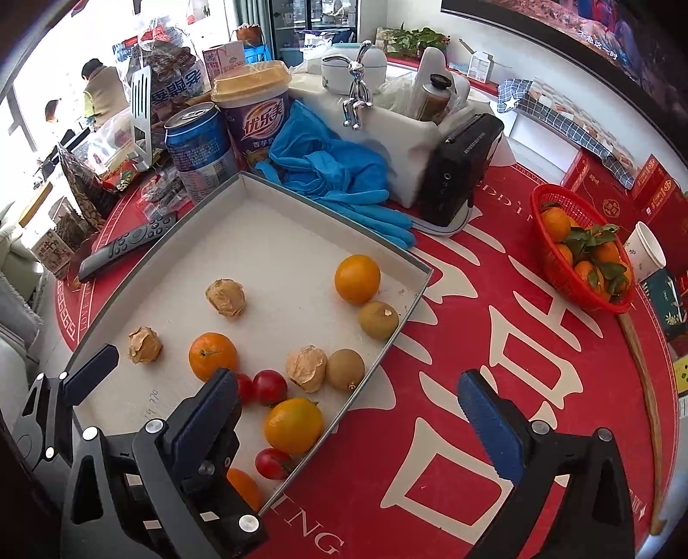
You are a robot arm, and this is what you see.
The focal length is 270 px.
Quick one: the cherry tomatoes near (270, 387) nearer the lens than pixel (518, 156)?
Yes.

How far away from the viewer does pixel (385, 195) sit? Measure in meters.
0.213 meters.

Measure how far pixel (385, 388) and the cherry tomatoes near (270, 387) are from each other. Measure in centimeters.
7.9 centimeters.

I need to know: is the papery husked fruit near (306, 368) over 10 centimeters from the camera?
Yes.

